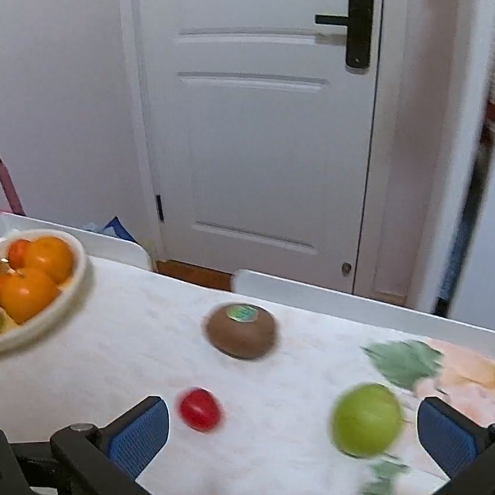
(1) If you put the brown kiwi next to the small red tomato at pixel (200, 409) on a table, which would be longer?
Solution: The brown kiwi.
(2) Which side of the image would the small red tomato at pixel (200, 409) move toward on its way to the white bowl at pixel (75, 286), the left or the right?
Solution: Left.
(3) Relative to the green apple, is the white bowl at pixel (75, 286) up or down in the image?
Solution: Up.
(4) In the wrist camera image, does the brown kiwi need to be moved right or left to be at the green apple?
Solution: Right.
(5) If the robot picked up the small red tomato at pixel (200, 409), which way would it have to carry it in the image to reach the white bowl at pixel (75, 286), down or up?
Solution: Up.
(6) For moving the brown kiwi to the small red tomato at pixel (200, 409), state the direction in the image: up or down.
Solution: Down.
